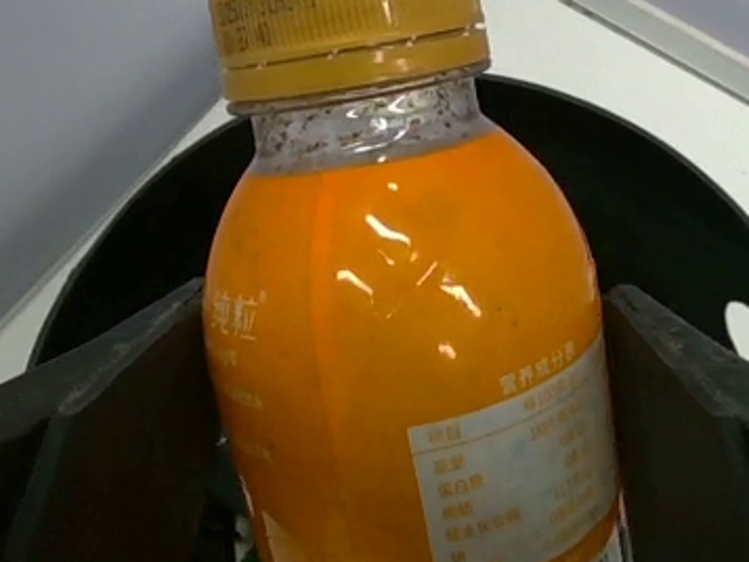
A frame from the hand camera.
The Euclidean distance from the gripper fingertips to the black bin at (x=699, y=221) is 11 centimetres.
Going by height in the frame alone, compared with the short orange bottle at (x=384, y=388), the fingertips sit higher.
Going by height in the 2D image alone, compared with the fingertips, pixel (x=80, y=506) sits lower.
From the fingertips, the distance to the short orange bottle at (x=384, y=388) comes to 5 centimetres.
